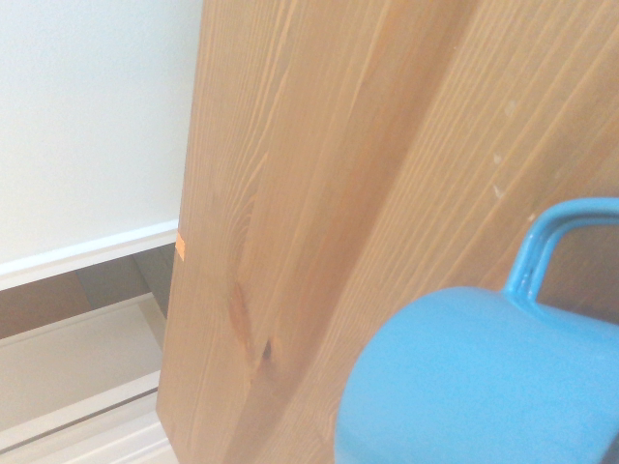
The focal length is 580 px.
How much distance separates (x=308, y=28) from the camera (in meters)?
0.256

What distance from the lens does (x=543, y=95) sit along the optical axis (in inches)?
6.79

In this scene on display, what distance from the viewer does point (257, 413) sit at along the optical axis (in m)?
0.421

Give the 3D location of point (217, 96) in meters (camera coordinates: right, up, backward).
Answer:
(-0.056, 0.081, -0.345)

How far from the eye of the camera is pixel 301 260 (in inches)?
12.24

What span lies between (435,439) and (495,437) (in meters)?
0.015

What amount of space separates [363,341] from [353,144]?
0.096 metres

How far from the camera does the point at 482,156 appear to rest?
7.70 inches

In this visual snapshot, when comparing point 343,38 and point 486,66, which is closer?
point 486,66

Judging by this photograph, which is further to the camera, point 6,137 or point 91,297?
point 91,297

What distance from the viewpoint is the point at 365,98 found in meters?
0.236

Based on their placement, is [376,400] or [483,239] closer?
[376,400]

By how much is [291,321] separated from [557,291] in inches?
7.10

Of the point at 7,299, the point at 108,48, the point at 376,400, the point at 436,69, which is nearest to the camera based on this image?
the point at 376,400

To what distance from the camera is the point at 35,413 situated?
2.522 meters

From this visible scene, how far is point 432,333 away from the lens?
0.495ft

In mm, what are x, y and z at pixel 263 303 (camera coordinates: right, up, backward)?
(-30, -44, -363)

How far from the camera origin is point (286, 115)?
28.7 cm

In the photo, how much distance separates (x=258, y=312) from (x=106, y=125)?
44.0cm

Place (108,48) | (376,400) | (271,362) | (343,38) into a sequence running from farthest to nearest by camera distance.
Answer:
1. (108,48)
2. (271,362)
3. (343,38)
4. (376,400)

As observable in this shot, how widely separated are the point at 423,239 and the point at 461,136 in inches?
1.81

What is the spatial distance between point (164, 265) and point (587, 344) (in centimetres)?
287.7

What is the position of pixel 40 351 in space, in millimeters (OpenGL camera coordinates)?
(-1275, -560, -2762)
